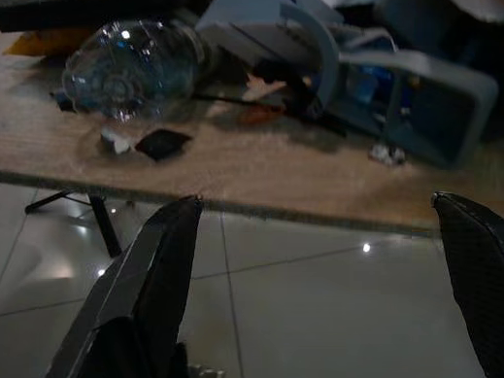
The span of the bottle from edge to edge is 0.054 m.
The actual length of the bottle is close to 0.086 m.
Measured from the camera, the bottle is 0.216 m away.
